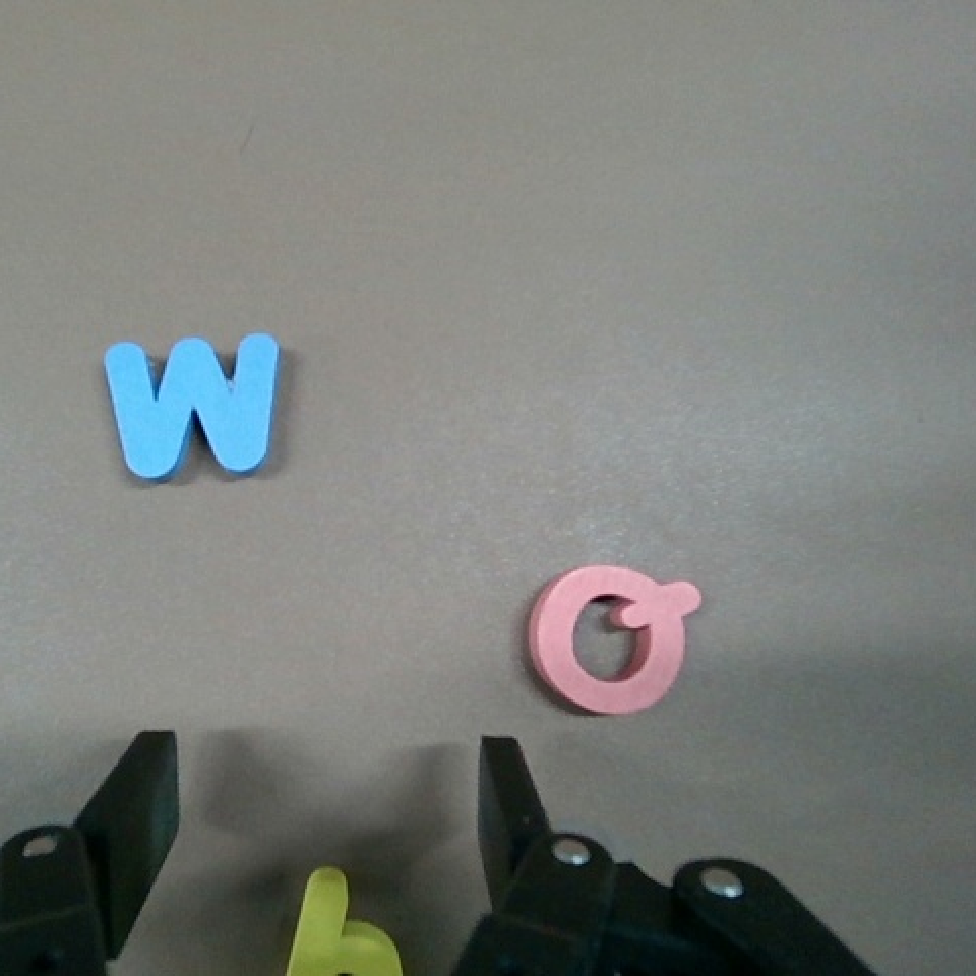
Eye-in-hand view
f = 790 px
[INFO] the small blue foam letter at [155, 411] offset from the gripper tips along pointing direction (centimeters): 1.7
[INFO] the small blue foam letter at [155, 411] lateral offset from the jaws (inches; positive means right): -1.5
